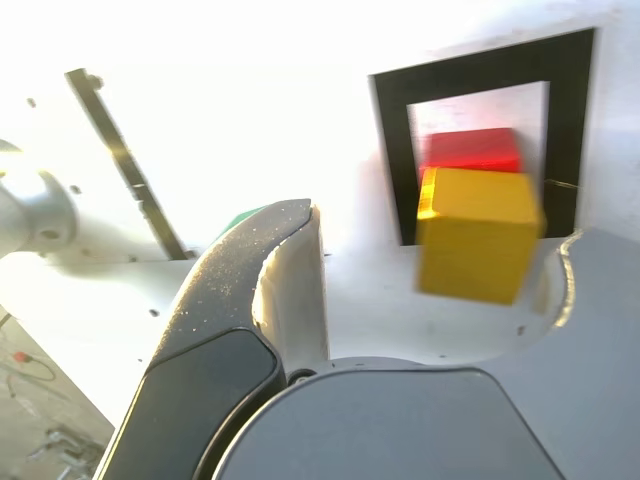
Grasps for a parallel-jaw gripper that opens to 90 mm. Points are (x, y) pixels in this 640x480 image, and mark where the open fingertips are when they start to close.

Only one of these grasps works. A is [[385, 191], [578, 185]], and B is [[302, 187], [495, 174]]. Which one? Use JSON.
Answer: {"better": "A", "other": "finger_hits_object"}

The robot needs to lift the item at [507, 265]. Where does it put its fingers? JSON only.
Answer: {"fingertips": [[398, 216], [551, 220]]}

